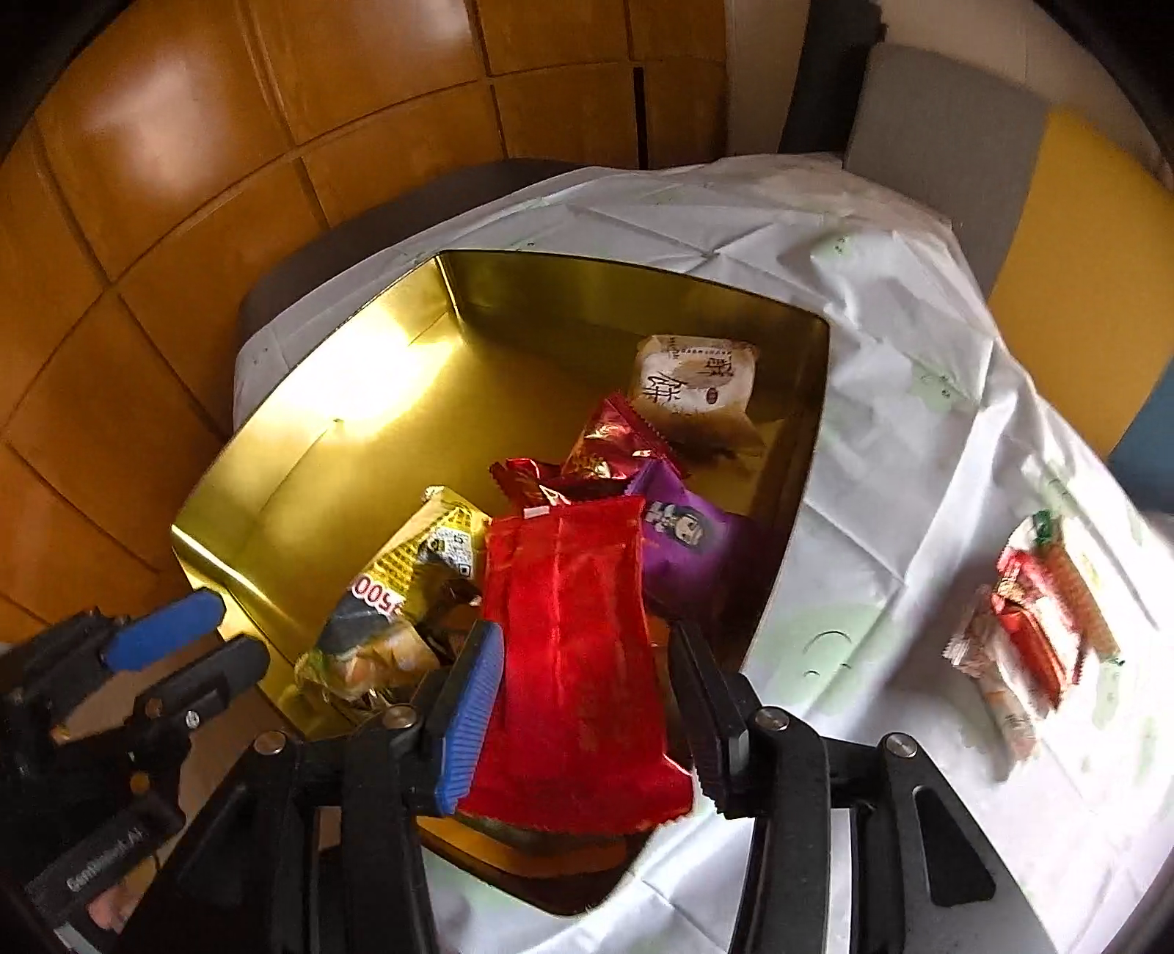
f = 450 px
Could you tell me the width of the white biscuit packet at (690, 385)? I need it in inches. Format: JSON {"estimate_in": 2.2}
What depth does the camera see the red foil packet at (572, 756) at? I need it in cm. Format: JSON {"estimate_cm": 10.5}
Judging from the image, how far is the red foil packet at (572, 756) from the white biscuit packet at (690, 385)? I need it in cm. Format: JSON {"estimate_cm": 16.4}
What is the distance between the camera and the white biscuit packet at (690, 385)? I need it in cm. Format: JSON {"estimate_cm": 20.0}
